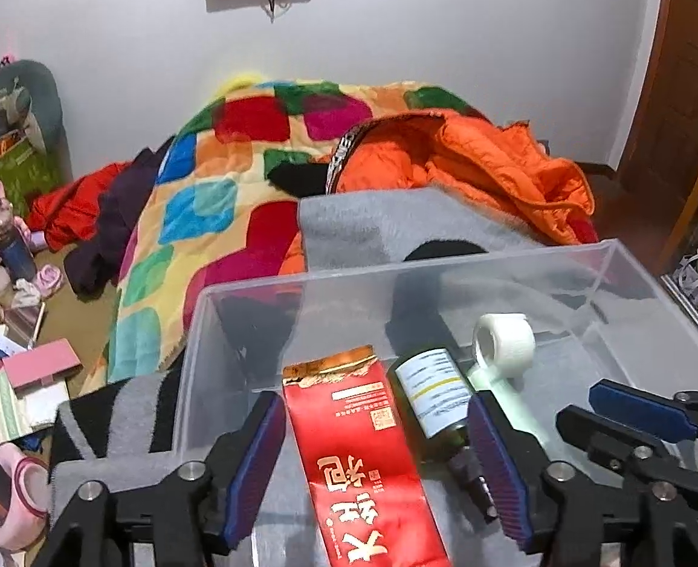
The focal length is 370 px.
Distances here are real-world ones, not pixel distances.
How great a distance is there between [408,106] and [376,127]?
363 mm

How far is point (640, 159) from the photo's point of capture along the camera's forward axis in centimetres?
164.9

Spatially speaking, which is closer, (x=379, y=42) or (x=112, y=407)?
(x=112, y=407)

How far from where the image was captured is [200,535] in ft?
0.181

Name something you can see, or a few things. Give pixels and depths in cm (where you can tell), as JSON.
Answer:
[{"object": "red packet", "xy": [366, 470], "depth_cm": 16.5}, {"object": "clear plastic bin", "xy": [559, 265]}, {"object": "green spray bottle", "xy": [439, 398], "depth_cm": 16.3}]

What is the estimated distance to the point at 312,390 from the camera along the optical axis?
18.8 cm

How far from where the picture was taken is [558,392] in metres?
0.203

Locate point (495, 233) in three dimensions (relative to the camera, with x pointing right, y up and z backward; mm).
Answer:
(167, 59, -402)

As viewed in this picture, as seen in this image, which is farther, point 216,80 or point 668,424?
point 216,80

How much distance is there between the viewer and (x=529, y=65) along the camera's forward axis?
1.484 metres

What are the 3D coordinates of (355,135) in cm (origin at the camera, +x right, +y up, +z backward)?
(0.6, 21.7, -51.5)

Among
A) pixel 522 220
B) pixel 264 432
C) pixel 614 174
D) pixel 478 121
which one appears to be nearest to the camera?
pixel 264 432

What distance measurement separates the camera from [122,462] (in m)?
0.170

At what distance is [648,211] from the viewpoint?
1.653 meters

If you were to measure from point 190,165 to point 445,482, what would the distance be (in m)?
0.642

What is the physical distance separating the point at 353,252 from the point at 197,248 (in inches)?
10.50

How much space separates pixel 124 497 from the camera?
6.4cm

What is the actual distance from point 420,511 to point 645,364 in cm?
16.5
